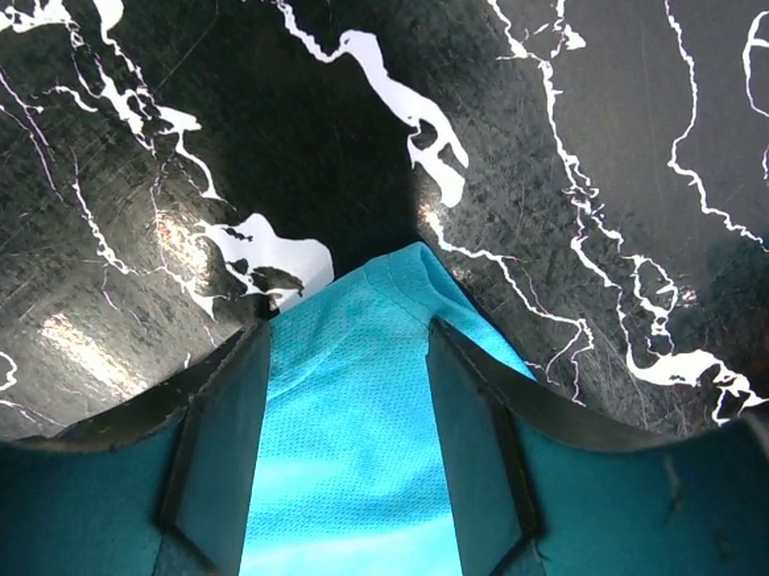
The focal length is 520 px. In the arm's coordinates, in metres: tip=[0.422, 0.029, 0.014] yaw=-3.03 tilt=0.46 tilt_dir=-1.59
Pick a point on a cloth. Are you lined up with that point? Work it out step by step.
Cloth: at (351, 500)
Where the gripper would land: (346, 332)
Gap right in the image ≈ 0.001 m
Gap up in the image ≈ -0.072 m
Image right, in the arm's axes = (cos(yaw), sin(yaw)) = (cos(-3.03), sin(-3.03)) = (-0.994, -0.111)
Image up, in the arm's axes = (-sin(yaw), cos(yaw)) = (0.111, -0.994)
Move = gap right · image right + gap up · image up = 0.001 · (-0.994, -0.111) + (-0.072) · (0.111, -0.994) = (-0.009, 0.071) m
Target = tip + move = (0.422, 0.029) + (-0.009, 0.071) = (0.413, 0.100) m
Distance to move = √((-0.009)² + 0.071²) = 0.072 m
Lined up (within 0.02 m)? 0.072 ≥ 0.02, so no
